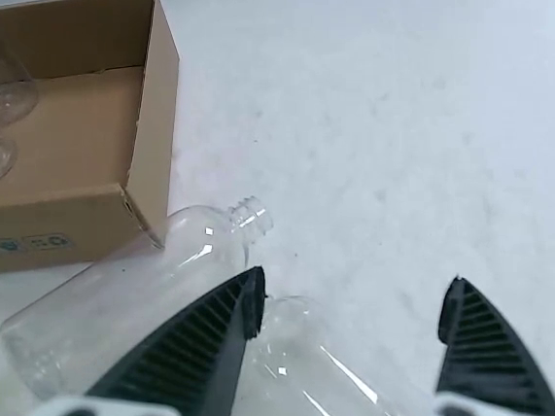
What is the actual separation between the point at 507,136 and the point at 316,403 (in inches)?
6.70

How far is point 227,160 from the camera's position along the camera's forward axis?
0.25m

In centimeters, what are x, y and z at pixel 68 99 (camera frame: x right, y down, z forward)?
(-13.4, -7.0, 28.5)

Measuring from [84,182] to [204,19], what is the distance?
15.1cm

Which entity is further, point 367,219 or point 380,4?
point 380,4

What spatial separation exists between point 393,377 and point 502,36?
224 mm

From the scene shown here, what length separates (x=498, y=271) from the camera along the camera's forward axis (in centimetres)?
19.9

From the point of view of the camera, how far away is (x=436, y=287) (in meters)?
0.20

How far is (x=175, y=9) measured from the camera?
331 mm

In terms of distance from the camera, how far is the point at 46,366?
196 millimetres

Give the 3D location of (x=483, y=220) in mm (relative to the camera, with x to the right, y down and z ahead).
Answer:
(99, 6, 213)

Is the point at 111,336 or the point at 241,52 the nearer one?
the point at 111,336

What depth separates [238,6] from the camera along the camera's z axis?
12.77 inches

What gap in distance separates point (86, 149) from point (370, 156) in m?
0.17

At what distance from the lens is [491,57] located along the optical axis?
27.0 centimetres

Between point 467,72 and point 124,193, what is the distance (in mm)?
209

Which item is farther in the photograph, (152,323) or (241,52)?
(241,52)

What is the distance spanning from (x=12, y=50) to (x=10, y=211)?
14.7 centimetres

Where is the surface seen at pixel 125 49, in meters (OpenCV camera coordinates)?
(-0.097, -0.101, 0.283)

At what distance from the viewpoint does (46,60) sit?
286mm

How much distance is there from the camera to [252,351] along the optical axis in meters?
0.19
